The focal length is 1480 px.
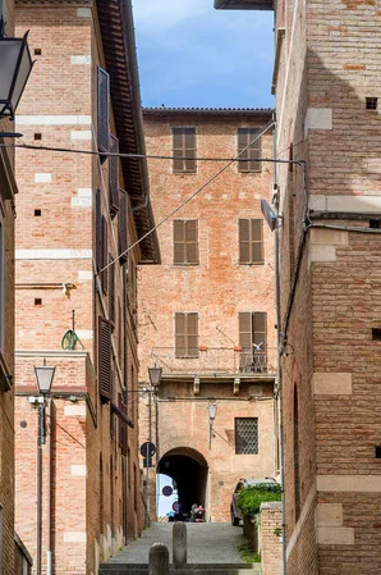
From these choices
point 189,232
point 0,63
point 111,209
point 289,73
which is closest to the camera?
point 0,63

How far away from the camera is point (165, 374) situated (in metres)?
50.6

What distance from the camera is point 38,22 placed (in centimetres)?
2671

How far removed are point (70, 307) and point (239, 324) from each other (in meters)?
26.5

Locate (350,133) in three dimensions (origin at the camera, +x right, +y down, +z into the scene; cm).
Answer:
(176, -168, 1627)

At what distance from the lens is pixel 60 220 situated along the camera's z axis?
25906 mm

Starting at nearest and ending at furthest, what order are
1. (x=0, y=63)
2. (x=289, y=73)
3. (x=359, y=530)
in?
(x=0, y=63) → (x=359, y=530) → (x=289, y=73)

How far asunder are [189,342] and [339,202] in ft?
117

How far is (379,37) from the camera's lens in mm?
16585

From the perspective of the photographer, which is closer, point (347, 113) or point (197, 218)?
point (347, 113)

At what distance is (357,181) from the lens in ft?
53.0

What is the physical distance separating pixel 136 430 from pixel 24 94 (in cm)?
1921

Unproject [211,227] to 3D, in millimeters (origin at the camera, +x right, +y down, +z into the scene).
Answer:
(757, -2156, 53052)

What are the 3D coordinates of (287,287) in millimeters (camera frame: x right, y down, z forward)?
(1361, 0, 20835)

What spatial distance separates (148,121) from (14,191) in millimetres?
37526

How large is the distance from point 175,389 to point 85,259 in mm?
25263

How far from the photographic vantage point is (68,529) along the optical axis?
2384 cm

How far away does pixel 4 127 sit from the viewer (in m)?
16.3

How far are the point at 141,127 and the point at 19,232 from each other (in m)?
8.13

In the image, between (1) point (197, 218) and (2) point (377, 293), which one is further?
(1) point (197, 218)

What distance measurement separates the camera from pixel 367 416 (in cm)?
1549

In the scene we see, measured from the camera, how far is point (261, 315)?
51865 millimetres
